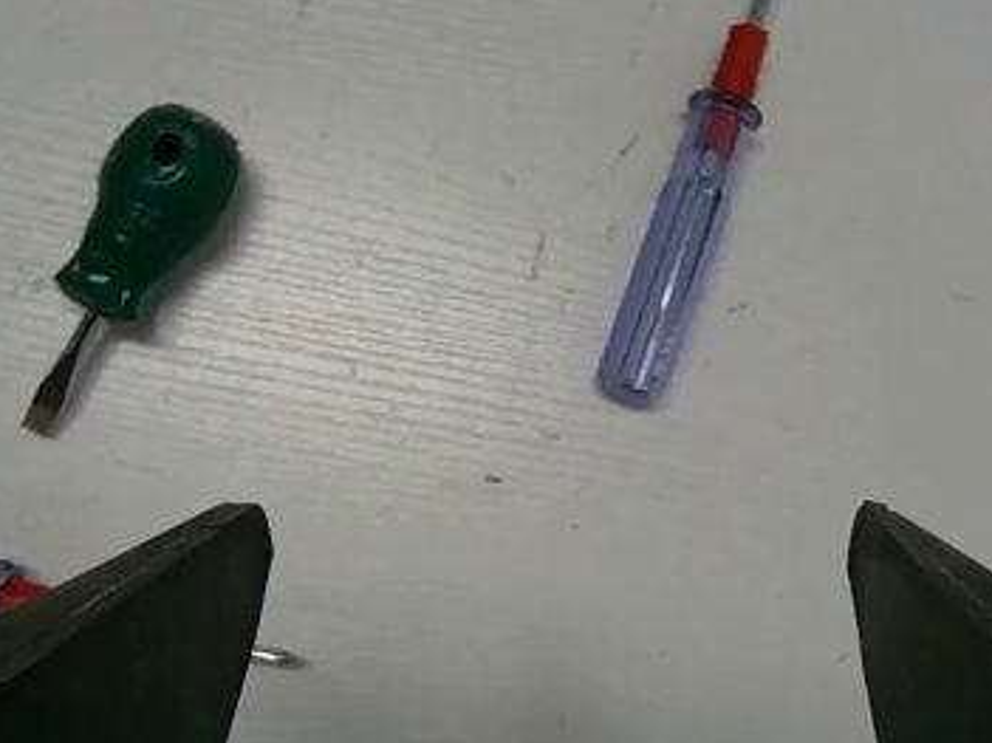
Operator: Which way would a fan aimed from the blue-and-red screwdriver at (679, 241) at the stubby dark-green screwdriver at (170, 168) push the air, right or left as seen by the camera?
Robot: Left.
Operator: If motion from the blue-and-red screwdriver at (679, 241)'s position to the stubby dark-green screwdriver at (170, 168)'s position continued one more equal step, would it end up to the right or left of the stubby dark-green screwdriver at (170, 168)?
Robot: Left.
